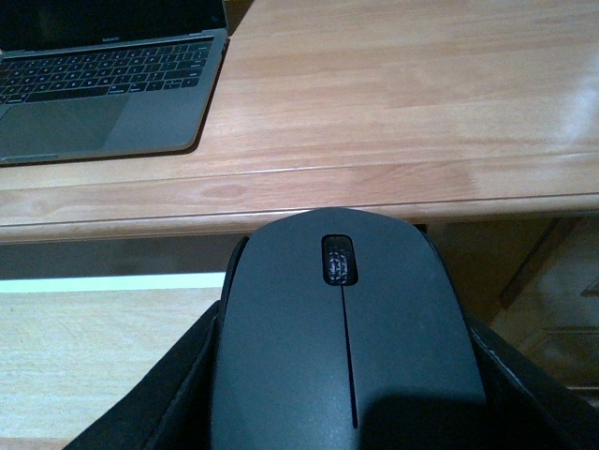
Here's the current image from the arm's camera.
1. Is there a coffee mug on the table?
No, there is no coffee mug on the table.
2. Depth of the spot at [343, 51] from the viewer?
I'd estimate 396 mm.
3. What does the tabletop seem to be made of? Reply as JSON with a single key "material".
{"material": "wood"}
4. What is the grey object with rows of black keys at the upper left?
It is an open laptop.
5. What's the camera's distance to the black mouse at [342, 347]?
The camera is 75 mm from the black mouse at [342, 347].
